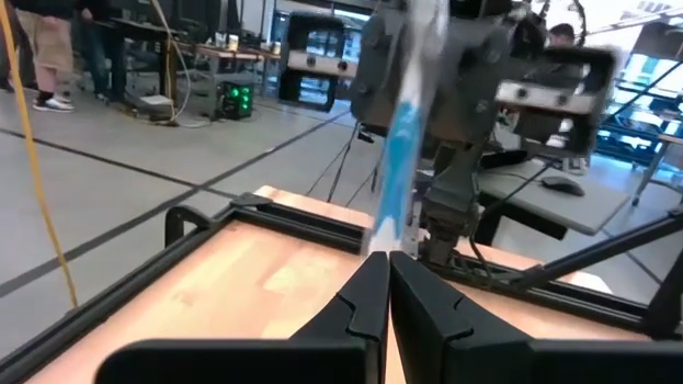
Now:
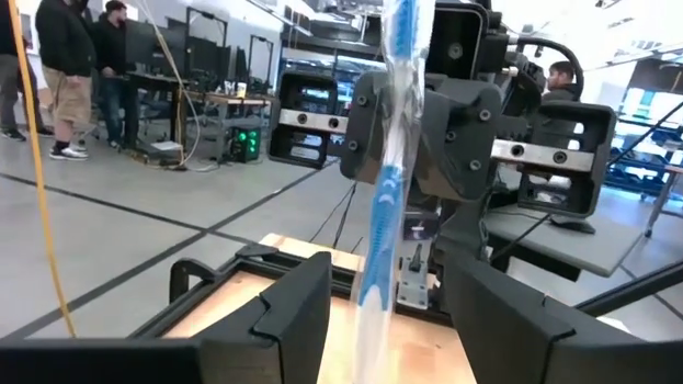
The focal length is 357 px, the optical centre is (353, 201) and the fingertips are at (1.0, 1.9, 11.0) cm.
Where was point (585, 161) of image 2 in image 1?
[585, 104]
